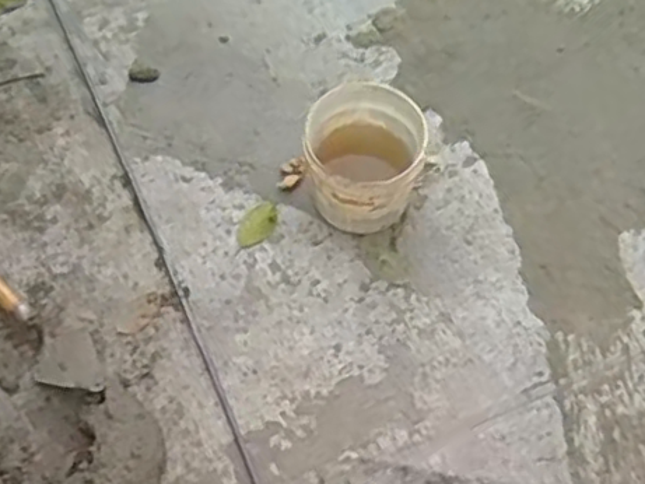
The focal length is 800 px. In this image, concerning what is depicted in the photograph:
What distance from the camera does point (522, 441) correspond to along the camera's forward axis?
1263mm

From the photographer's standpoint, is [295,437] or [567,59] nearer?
[295,437]

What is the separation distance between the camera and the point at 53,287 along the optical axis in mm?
1373

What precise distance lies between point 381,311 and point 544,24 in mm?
822

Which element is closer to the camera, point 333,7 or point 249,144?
point 249,144

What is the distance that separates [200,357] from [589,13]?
3.833 feet

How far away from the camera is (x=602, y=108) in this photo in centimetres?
164.8

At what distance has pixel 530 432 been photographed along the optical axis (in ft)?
4.167

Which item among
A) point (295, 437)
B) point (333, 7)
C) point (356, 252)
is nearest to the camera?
point (295, 437)

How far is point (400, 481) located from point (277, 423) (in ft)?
2.831

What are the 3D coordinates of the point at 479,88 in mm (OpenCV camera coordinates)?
(326, -319, 1661)

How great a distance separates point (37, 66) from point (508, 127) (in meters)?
0.977

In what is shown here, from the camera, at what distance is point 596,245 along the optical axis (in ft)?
4.802

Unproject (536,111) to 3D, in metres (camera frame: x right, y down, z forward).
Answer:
(0.439, -0.268, 1.635)

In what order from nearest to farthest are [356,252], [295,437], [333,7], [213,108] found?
[295,437] → [356,252] → [213,108] → [333,7]

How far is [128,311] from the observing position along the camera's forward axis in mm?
1359

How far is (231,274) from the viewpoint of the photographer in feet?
4.605

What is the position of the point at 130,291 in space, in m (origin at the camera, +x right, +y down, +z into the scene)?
(-0.333, 0.086, 1.381)

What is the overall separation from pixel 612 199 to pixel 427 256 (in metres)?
0.387

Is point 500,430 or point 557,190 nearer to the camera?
point 500,430

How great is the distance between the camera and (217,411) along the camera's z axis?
1.277 metres

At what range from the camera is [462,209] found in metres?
1.495

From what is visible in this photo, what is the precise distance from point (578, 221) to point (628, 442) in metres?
0.419
